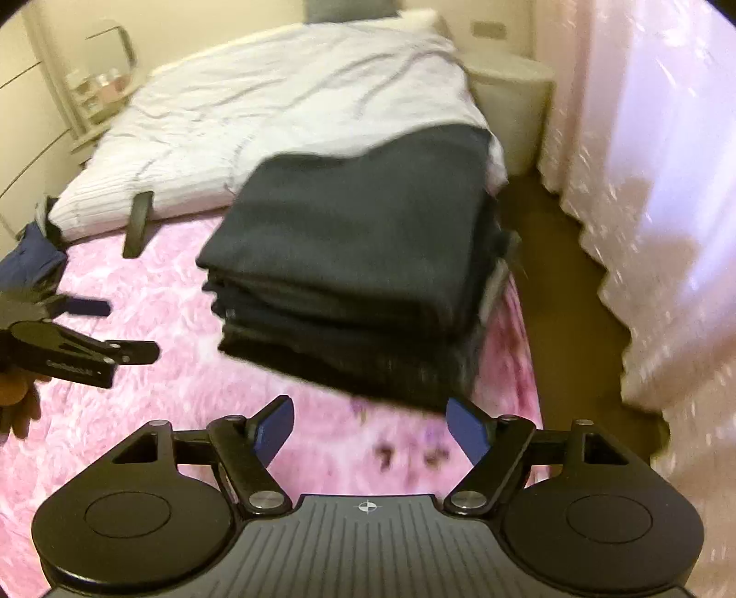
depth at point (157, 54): 1.115 m
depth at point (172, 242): 0.644 m
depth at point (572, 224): 1.173 m
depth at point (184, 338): 0.480 m
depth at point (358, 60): 0.781 m
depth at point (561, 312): 0.961 m
